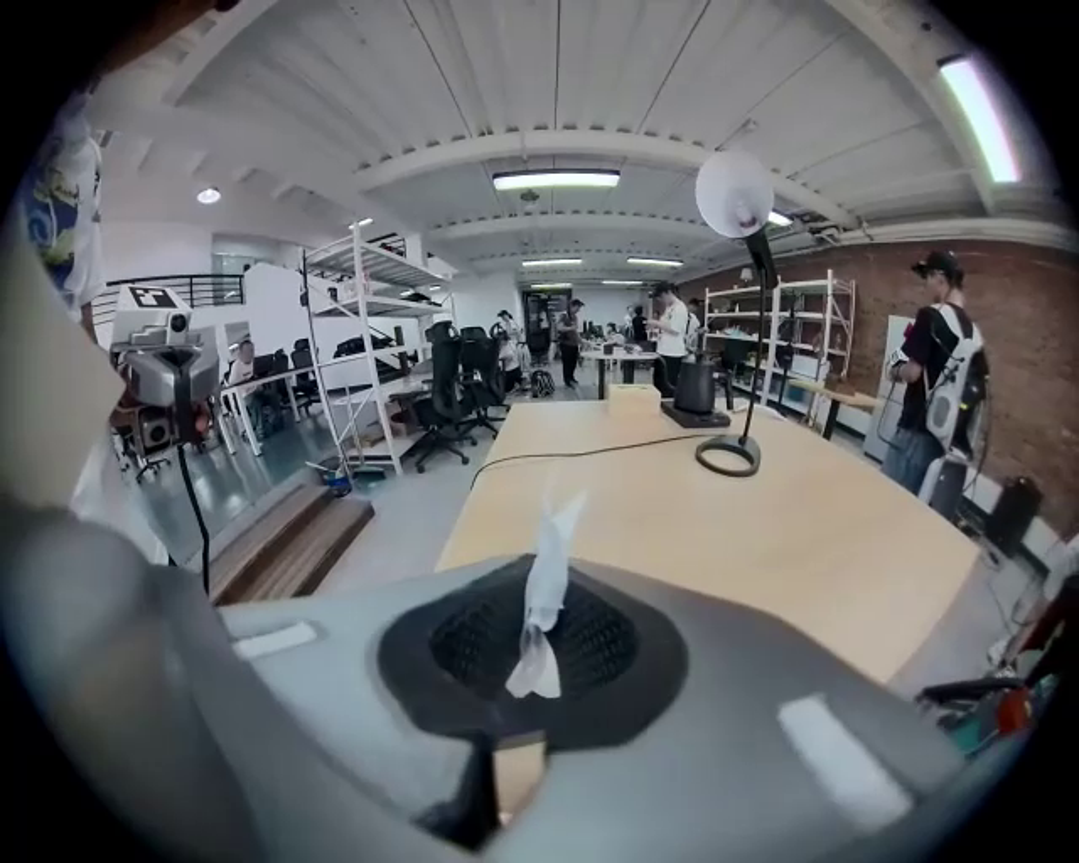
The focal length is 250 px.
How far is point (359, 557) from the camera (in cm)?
113.6
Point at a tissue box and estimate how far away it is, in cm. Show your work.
Position in the image: (628, 400)
Edges: (607, 399), (658, 399)
Span in pixels = 658 − 607 = 51 px
True span ≈ 16.5 cm
Distance = focal length × true span ÷ span in pixels = 250 × 16.5 ÷ 51 = 80.9 cm
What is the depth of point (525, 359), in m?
4.71
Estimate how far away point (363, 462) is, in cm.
184.0
